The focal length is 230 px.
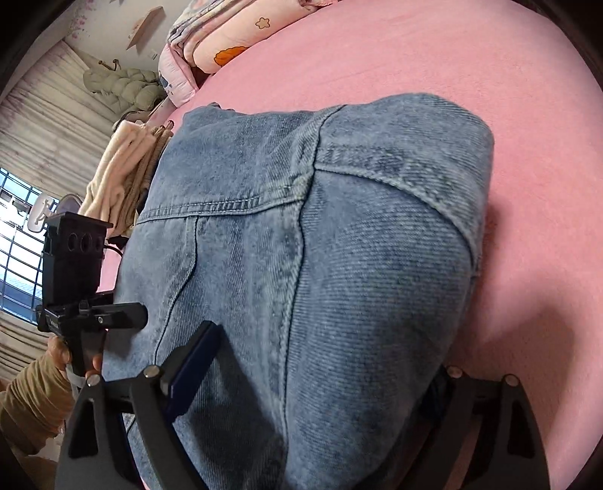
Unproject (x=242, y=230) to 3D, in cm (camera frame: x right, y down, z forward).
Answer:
(-2.7, -1.3, 10.2)

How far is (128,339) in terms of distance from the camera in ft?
0.436

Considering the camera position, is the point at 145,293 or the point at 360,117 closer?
the point at 360,117

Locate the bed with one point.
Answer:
[490,75]

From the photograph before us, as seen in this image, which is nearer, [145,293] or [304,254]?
[304,254]

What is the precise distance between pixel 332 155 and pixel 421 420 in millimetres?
114

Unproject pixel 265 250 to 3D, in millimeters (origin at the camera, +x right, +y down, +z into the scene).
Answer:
(-15, -3, 91)

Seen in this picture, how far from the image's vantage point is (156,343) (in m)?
0.111

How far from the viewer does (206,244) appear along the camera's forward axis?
11.2 cm

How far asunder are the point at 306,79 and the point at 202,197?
0.259 meters

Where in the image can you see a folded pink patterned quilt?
(225,34)

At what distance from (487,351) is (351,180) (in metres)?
0.091

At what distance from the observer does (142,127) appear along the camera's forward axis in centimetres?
37.4

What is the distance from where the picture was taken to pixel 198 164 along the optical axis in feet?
0.435

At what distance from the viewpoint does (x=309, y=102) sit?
0.219 m

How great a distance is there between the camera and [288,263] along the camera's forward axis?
0.082 m

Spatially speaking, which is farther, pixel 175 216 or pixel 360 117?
pixel 175 216

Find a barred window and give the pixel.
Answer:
(19, 245)

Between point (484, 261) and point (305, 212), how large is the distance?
8.4 centimetres

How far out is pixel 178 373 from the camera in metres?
0.069
